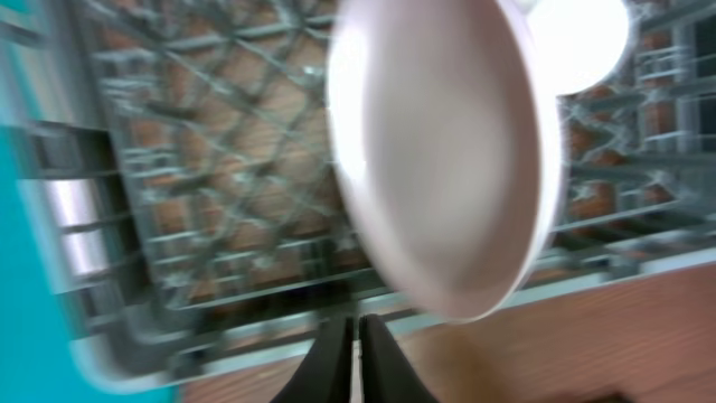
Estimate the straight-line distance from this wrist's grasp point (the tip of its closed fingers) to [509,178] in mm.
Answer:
86

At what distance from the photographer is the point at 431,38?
16.5cm

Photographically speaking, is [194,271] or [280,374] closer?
[194,271]

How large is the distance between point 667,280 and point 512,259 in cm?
33.0

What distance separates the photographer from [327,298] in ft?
0.923

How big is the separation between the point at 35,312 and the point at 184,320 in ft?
0.432

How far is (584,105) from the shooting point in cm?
29.5

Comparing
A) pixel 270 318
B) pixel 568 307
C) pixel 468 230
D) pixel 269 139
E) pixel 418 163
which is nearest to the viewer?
pixel 468 230

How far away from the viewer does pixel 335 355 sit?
0.069 meters

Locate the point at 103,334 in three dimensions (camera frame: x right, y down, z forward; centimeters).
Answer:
(-15.6, 8.3, 22.4)

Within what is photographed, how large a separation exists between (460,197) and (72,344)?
340 millimetres

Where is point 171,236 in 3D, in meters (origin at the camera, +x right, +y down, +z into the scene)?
(-0.149, 0.030, 0.294)

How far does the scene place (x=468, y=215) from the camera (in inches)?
6.69

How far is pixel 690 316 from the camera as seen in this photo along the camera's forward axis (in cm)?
36.0

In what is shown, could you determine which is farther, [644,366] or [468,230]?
[644,366]

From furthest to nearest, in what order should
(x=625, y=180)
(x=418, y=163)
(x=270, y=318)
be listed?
(x=625, y=180) > (x=270, y=318) > (x=418, y=163)

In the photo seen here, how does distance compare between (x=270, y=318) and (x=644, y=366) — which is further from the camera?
(x=644, y=366)

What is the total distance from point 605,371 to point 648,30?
0.314 metres

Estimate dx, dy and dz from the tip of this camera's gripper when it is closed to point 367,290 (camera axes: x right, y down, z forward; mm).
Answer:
(10, 34, 181)

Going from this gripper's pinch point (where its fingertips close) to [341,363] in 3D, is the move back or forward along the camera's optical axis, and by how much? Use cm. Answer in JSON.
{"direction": "back", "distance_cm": 2.3}

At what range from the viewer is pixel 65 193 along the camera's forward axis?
213mm

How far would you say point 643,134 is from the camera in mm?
308

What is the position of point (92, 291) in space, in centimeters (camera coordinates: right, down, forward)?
(-16.2, 5.7, 22.3)

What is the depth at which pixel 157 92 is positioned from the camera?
277 millimetres

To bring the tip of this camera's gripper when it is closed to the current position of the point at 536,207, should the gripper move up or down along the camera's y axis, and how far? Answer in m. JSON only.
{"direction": "up", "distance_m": 0.032}

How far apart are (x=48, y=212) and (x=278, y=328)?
15.0 centimetres

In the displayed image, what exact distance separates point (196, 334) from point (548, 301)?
12.25 inches
